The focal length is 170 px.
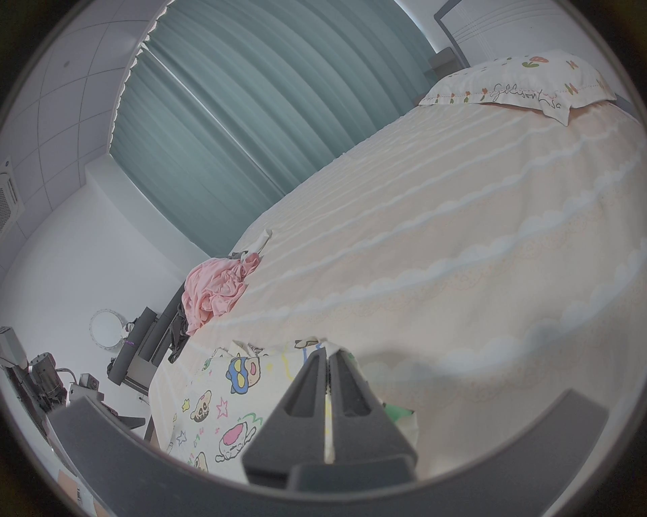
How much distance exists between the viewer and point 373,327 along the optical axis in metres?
0.14

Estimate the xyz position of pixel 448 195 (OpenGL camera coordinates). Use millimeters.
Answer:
(151, 77, -175)

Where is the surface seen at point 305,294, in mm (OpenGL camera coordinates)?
(-23, -47, -233)

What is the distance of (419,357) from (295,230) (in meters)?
0.41

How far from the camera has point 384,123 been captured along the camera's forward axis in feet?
3.38

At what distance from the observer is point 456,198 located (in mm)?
163

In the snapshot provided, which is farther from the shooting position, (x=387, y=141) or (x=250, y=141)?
(x=250, y=141)

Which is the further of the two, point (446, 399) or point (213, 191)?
point (213, 191)

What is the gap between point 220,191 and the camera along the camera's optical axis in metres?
1.56

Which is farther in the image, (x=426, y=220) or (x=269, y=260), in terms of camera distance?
(x=269, y=260)

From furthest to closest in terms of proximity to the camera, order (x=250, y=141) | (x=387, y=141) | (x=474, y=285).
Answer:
(x=250, y=141), (x=387, y=141), (x=474, y=285)

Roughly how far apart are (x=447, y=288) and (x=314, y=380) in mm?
115

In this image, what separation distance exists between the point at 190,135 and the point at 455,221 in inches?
80.97

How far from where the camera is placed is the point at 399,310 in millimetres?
132

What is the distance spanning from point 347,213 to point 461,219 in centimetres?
20.5

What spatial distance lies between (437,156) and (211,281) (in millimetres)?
627

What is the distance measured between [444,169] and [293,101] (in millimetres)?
1346

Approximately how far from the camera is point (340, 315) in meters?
0.17

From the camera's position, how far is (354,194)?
1.194ft

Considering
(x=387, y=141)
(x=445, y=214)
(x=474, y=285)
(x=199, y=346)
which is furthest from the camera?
(x=387, y=141)

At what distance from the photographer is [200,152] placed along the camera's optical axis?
1.29 meters

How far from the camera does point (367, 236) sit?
23.1 centimetres

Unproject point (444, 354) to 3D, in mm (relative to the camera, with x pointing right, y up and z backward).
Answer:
(78, -61, -89)
